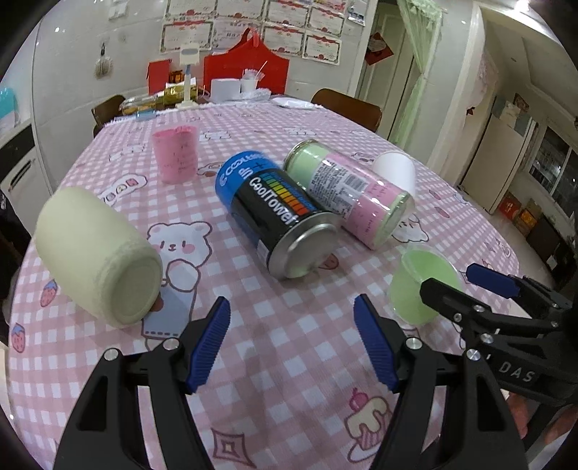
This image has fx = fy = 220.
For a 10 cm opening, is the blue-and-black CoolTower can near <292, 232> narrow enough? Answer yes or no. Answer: Yes.
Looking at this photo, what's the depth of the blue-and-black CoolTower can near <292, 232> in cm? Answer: 13.7
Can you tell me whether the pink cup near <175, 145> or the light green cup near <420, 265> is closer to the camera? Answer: light green cup
